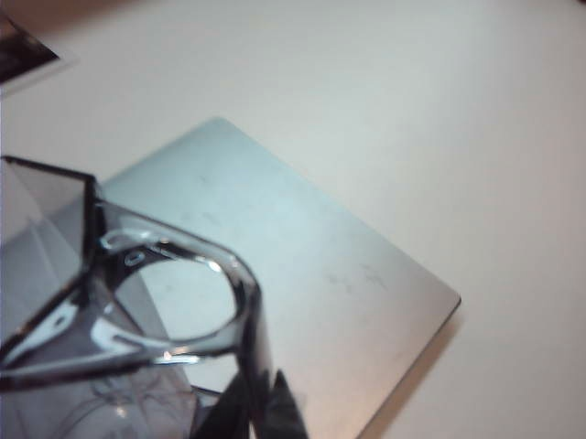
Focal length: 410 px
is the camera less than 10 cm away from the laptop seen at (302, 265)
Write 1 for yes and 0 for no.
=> 0
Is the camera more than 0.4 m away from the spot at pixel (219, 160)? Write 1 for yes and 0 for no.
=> 0
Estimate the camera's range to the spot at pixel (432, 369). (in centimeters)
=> 25.0 cm
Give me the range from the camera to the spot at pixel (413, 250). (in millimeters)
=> 297 mm
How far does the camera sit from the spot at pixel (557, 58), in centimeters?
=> 45.7 cm
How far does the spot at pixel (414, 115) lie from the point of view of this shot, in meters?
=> 0.382 m
